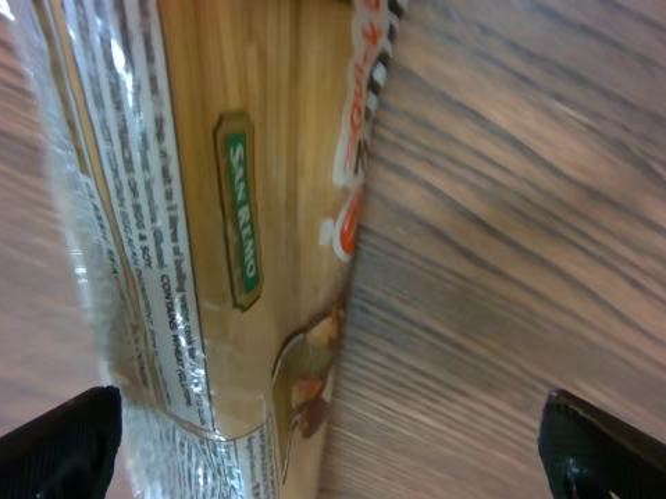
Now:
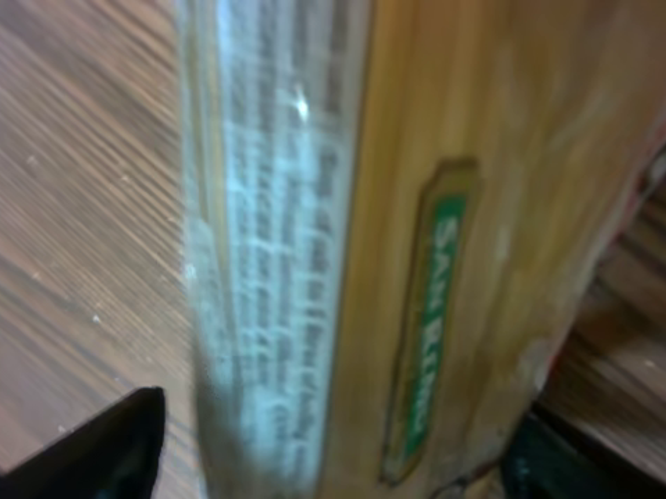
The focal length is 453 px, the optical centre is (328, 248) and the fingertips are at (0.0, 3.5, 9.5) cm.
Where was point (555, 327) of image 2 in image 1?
[333, 206]
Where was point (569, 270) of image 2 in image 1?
[325, 164]
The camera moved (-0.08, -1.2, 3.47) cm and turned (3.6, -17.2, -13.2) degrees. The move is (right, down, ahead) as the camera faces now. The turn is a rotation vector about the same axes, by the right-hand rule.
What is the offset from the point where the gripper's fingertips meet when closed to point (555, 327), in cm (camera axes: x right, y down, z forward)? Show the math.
Match in image 1: (333, 206)
Lens distortion: small
With the camera's turn undone = (333, 206) rotated by (-3.6, 17.2, 13.2) degrees = (479, 252)
Shift in x = 479 − 555 = -76 px
Pixels from centre = 479 − 328 = 151 px
Depth = (focal length × move right − pixels from centre × move ahead) / shift = (453 × (-0.08) − 151 × 3.47) / (-76) = (-36.24 − 523.97) / (-76) = -560.21 / (-76) = 7.4 cm
Right of the camera = (x − centre x) × depth / focal length = (555 − 328) × 7.4 / 453 = 3.7 cm
Down from the camera = (y − centre y) × depth / focal length = (327 − 248) × 7.4 / 453 = 1.3 cm
Offset = (right, down, depth) − fingertips = (3.7, 1.3, 7.4) − (0.0, 3.5, 9.5) = (3.7, -2.2, -2.1) cm
Would closing now pinch that exact spot? no
